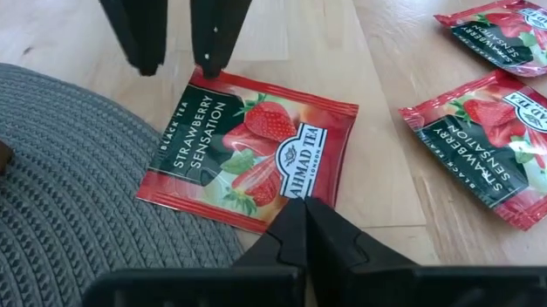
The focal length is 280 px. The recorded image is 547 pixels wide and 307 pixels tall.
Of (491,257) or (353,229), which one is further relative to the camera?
(491,257)

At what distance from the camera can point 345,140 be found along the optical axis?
12.4 centimetres

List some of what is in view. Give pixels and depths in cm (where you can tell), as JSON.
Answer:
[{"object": "red tea sachet", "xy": [249, 152], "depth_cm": 12.0}, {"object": "grey mat", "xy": [53, 178]}]

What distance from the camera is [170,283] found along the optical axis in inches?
1.38

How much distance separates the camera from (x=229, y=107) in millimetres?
131

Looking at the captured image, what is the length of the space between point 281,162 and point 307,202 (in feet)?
0.080

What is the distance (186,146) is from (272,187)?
0.042 m

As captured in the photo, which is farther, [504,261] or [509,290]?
[504,261]

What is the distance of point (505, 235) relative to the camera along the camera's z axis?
0.356 feet

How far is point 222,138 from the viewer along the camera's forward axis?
12.3 cm

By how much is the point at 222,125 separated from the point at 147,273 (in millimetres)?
95

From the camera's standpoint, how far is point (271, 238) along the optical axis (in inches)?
2.80

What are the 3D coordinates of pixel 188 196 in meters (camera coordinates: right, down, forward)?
(-0.034, 0.017, 0.111)

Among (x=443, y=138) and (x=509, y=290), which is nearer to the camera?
(x=509, y=290)

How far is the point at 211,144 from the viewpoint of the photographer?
12.2 centimetres

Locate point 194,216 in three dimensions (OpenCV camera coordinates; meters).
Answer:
(-0.030, 0.024, 0.108)

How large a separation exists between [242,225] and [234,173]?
0.85 inches

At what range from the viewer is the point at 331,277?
7.1cm
